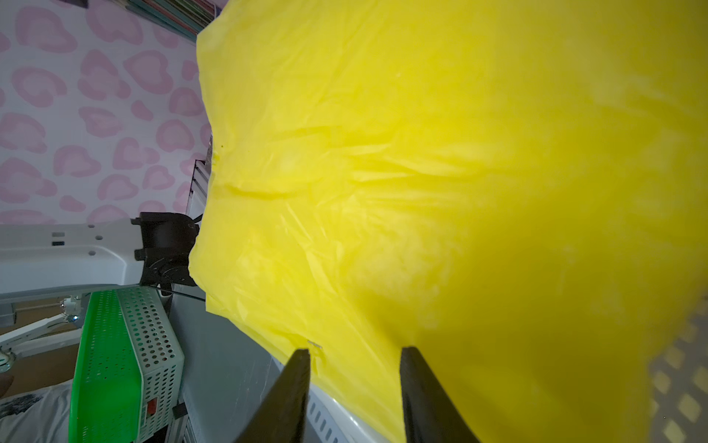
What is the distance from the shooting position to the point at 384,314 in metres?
0.113

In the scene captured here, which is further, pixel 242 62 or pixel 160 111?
pixel 160 111

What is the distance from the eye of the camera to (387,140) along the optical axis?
0.107 m

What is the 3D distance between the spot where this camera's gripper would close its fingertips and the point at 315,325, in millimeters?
46

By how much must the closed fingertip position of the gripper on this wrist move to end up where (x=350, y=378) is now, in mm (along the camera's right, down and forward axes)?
(-1, 23, 31)

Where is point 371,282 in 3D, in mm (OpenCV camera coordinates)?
(10, 26, 115)

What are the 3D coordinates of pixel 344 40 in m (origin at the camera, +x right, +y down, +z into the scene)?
(-0.003, -0.084, 0.124)

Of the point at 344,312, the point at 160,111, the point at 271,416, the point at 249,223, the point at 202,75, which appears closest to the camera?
the point at 271,416

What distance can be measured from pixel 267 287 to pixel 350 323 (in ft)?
0.208

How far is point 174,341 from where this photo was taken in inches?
23.67

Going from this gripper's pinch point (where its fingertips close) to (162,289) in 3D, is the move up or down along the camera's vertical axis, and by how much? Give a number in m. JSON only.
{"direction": "down", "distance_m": 0.036}

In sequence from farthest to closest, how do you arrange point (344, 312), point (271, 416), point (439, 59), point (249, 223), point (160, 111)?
point (160, 111) > point (249, 223) > point (344, 312) > point (439, 59) > point (271, 416)

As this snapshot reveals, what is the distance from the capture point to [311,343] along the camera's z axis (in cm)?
14.0

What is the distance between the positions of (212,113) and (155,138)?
0.460 m

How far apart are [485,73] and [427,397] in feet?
0.324

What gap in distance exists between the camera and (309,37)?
13.9cm

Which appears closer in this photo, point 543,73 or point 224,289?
point 543,73

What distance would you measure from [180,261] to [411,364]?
331mm

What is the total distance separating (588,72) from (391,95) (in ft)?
0.207

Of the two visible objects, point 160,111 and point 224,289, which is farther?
point 160,111

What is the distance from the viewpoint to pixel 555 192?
0.255 ft

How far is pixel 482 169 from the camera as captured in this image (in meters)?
0.087

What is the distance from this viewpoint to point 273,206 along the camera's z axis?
148 mm

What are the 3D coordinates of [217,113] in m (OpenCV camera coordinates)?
(-0.111, -0.084, 0.206)

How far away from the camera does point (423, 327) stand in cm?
10.7

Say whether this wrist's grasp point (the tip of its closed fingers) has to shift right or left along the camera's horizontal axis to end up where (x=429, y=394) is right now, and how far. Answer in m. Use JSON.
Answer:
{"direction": "right", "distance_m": 0.021}
